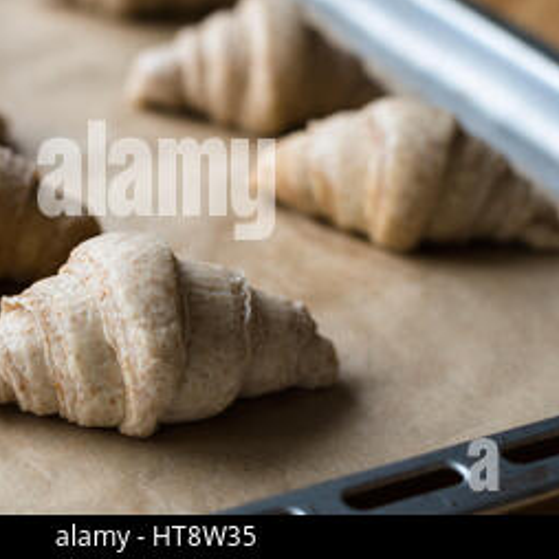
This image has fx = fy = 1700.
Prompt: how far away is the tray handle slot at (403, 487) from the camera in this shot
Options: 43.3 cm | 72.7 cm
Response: 43.3 cm

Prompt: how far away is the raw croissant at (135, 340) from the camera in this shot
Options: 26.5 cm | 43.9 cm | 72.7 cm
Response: 43.9 cm

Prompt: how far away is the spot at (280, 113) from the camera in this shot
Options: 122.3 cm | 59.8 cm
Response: 59.8 cm

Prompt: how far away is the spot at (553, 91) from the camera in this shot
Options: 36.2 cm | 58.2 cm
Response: 58.2 cm

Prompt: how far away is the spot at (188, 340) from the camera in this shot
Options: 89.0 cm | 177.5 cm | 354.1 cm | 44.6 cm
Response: 44.6 cm

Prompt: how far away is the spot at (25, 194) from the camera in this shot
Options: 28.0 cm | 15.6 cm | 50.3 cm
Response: 50.3 cm

